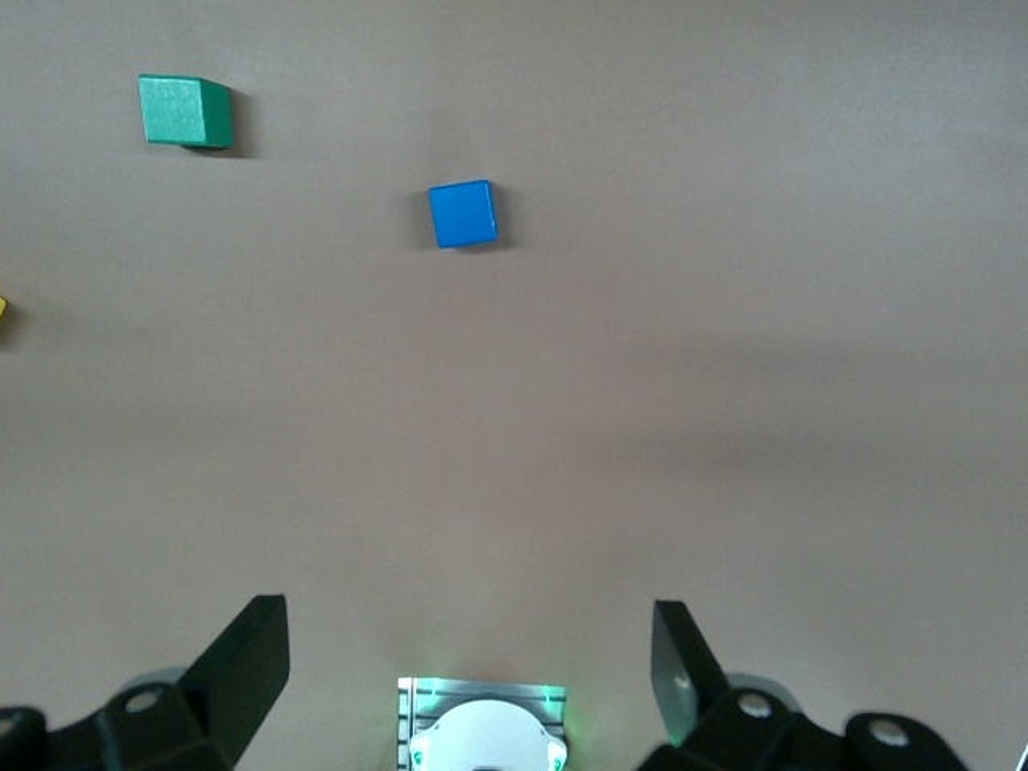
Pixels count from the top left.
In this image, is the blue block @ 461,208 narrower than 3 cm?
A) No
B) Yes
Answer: A)
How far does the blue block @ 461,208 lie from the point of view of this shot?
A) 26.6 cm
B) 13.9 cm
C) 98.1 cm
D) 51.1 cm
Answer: D)
